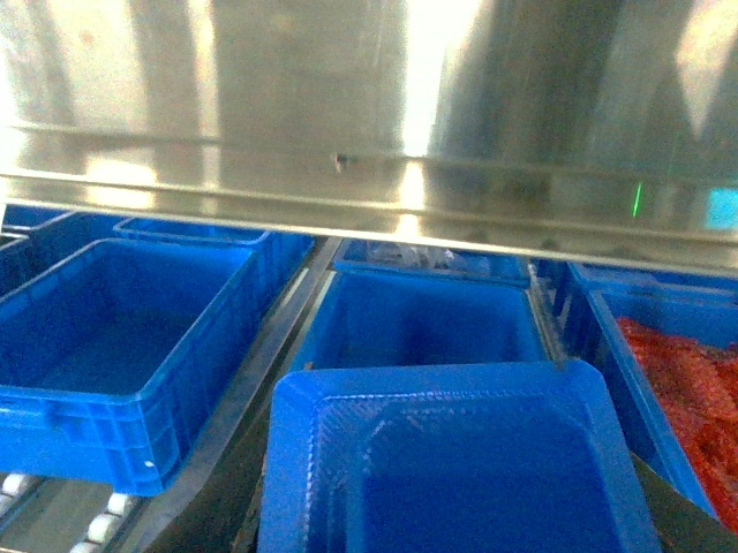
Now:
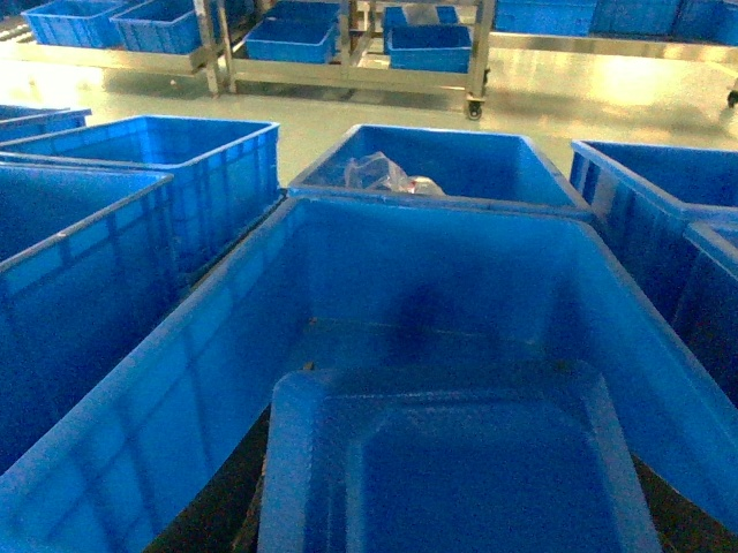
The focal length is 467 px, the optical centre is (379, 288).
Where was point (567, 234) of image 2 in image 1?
[513, 297]
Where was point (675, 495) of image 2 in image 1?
on the gripper
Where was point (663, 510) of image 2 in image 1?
on the gripper
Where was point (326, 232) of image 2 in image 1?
[360, 292]
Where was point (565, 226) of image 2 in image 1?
[512, 292]
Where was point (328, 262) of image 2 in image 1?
[360, 310]
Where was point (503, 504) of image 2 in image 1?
on the gripper
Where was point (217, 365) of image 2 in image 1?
hidden
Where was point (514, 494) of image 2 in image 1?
on the gripper
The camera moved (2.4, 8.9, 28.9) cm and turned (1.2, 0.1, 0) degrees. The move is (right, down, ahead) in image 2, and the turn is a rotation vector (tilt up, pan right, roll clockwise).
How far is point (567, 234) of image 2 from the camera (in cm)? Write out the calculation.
Same point in image 1: (513, 297)
Lens distortion: small
With the camera's turn undone = (513, 297) rotated by (-1.2, -0.1, 0) degrees = (512, 307)
Parallax in y = 307 - 234 = 73 px
Pixels from centre = 307 - 288 = 19 px
Depth = (focal length * move down - pixels from centre * move ahead) / parallax = (467 * 8.9 - 19 * 28.9) / 73 = (4156.3 - 549.1) / 73 = 3607.2 / 73 = 49.4 cm
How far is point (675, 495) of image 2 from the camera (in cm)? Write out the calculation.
Same point in image 1: it moves with the camera, so can't triangulate
Depth by eye ~ 6.5 cm
